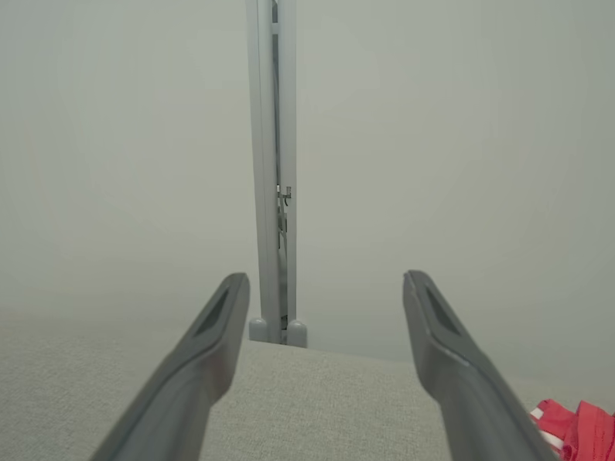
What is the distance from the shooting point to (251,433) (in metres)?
0.31

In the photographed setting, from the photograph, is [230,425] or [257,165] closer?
[230,425]

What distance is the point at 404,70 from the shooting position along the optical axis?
0.56 meters

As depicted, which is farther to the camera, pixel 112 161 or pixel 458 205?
pixel 112 161

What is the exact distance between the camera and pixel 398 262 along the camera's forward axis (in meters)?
0.65

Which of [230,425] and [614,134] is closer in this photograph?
[230,425]

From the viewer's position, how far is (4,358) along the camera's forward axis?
41.1 cm

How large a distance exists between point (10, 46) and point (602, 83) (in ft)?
3.29

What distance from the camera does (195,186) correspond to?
704mm

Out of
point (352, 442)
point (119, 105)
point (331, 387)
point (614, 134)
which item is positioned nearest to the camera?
point (352, 442)

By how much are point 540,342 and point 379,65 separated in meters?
0.52

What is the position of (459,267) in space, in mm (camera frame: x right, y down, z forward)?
(250, 61, 624)

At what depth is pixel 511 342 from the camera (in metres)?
0.64

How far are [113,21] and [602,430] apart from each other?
0.84 m

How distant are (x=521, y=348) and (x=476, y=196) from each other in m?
0.28

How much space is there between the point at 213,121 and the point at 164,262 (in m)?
0.30

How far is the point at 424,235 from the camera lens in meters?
0.62

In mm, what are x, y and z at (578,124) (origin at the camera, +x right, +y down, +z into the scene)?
(380, -149, 514)

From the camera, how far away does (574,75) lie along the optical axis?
0.50 m

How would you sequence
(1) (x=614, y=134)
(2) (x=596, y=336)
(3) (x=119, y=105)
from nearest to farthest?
(1) (x=614, y=134) < (2) (x=596, y=336) < (3) (x=119, y=105)

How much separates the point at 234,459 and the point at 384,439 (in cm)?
11.7

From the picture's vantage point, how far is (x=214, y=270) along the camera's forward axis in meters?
0.75

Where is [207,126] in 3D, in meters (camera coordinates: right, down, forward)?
(-0.172, -0.180, 0.661)
